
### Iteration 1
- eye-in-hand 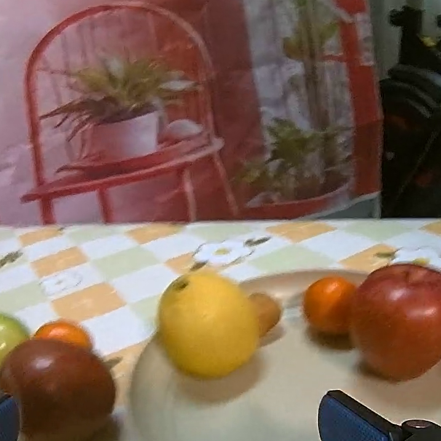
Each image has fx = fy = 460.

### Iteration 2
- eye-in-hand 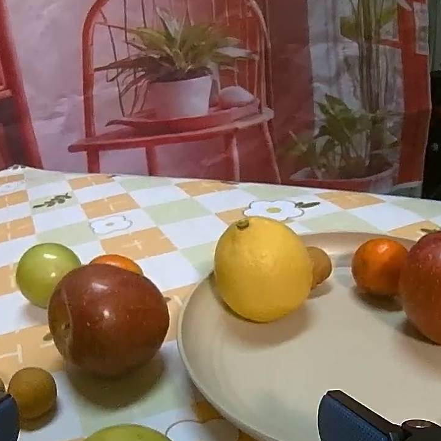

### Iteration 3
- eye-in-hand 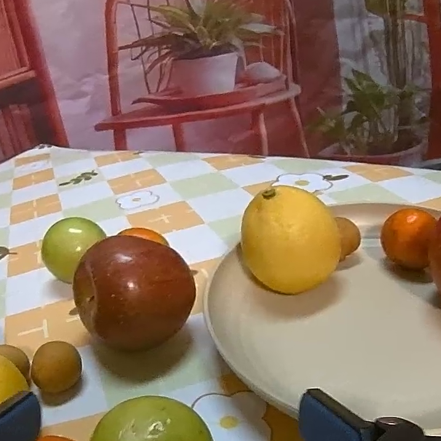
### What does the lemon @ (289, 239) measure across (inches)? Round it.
2 inches

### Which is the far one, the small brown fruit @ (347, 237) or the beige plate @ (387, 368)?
The small brown fruit

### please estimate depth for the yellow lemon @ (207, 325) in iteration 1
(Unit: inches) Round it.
9 inches

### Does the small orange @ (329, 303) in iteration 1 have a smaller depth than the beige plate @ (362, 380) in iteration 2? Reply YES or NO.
NO

